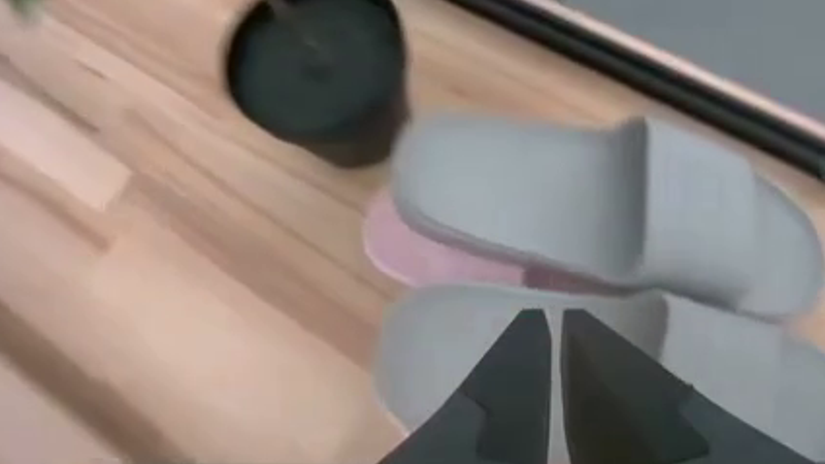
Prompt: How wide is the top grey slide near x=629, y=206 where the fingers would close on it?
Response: It's about 0.097 m across.

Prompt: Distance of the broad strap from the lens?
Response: The broad strap sits about 0.340 m away.

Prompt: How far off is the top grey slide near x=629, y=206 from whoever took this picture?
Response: Somewhere near 0.351 m.

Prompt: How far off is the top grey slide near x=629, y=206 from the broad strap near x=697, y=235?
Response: Roughly 0.040 m in a straight line.

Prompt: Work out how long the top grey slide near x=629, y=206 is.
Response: It's about 0.259 m long.

